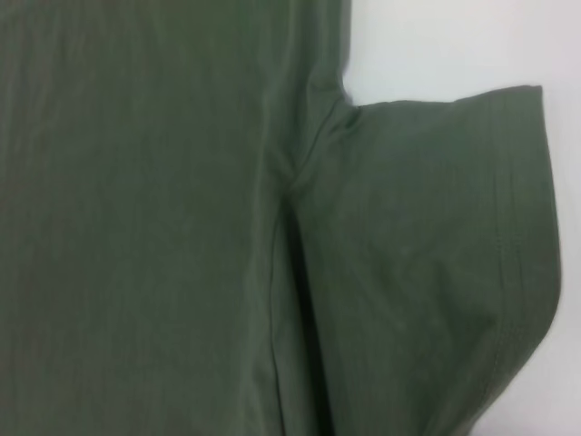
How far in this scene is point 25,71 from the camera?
1.307 ft

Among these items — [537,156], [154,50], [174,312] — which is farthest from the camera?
[154,50]

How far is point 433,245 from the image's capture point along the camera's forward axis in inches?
9.12

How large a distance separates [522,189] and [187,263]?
16.0 centimetres

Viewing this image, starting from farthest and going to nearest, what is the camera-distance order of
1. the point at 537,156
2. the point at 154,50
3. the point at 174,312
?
the point at 154,50 > the point at 174,312 > the point at 537,156

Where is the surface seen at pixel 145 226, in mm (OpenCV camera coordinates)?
(-81, 4, 298)

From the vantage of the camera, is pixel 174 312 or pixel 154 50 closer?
pixel 174 312

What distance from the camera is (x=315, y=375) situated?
232 mm

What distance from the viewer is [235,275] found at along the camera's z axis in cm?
26.2

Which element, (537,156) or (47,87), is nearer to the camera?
(537,156)

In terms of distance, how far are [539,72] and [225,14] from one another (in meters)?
0.180

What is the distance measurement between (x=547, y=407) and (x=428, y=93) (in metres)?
0.140

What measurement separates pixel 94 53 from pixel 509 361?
12.35 inches

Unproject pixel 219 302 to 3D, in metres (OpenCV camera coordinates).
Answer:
(-0.037, 0.040, 0.262)

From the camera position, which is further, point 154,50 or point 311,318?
point 154,50

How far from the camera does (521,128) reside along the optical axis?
0.232 meters

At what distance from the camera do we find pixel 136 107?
1.095 ft

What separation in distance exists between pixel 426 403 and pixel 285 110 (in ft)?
0.503

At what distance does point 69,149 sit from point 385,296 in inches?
8.95

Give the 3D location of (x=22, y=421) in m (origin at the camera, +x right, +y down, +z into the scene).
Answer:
(-0.146, 0.109, 0.296)

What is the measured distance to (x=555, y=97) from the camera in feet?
0.752

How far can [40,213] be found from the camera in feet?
1.117

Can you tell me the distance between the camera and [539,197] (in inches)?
8.66
